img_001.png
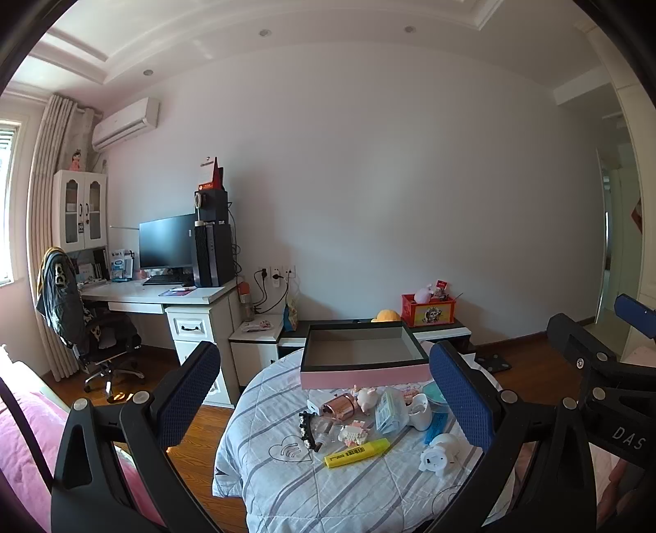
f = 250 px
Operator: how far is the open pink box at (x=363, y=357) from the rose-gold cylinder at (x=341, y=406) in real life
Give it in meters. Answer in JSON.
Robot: {"result_m": 0.24}
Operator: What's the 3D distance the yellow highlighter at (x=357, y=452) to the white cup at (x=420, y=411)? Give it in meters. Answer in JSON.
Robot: {"result_m": 0.14}
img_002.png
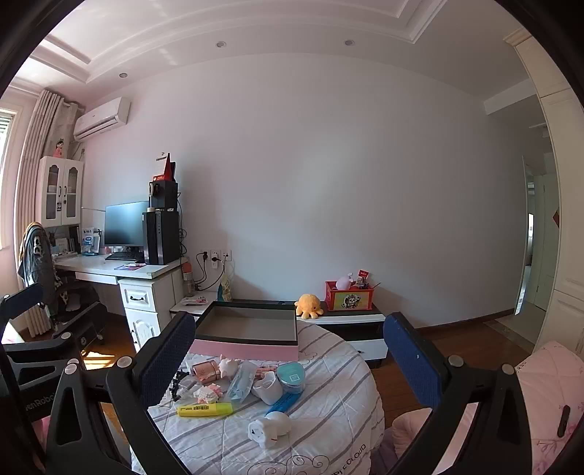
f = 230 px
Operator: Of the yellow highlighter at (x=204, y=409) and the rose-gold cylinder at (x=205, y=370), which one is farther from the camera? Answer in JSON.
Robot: {"result": "rose-gold cylinder"}
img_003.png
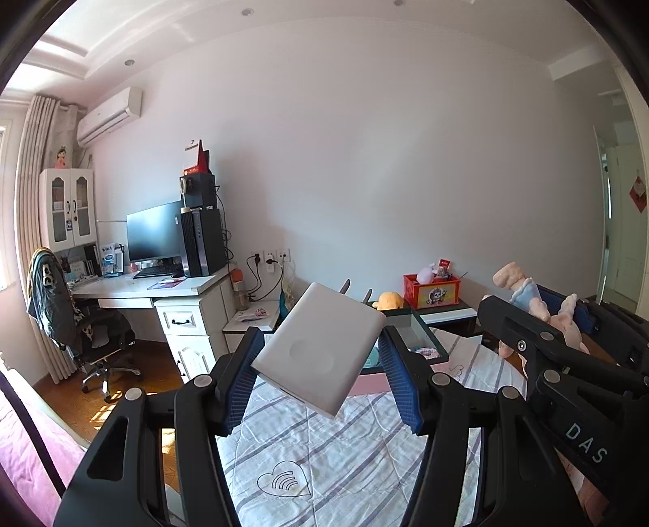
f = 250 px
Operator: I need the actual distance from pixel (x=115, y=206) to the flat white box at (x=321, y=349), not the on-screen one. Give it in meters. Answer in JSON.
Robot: {"result_m": 2.35}
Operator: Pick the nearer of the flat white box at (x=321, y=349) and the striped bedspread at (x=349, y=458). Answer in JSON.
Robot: {"result": "flat white box"}
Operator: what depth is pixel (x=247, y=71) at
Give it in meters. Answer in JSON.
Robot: {"result_m": 1.33}
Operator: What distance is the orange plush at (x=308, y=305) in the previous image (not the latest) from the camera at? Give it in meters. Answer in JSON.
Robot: {"result_m": 1.45}
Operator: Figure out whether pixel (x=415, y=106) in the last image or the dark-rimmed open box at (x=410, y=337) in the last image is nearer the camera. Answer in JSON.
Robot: {"result": "dark-rimmed open box at (x=410, y=337) in the last image"}
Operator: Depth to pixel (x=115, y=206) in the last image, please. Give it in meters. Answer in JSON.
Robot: {"result_m": 1.57}
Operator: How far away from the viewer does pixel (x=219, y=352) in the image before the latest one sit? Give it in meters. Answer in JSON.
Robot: {"result_m": 0.50}
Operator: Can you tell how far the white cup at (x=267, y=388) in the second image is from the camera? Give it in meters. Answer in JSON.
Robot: {"result_m": 0.35}
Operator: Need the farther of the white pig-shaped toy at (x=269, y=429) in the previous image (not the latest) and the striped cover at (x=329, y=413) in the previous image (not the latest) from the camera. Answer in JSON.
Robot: {"result": "striped cover"}
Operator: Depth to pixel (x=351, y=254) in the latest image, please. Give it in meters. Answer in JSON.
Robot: {"result_m": 1.58}
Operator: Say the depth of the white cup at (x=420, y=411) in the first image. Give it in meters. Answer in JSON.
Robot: {"result_m": 0.37}
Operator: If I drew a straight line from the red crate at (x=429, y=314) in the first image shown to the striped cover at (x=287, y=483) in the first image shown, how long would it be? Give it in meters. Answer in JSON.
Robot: {"result_m": 1.45}
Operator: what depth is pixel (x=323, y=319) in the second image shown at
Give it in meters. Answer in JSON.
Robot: {"result_m": 1.41}
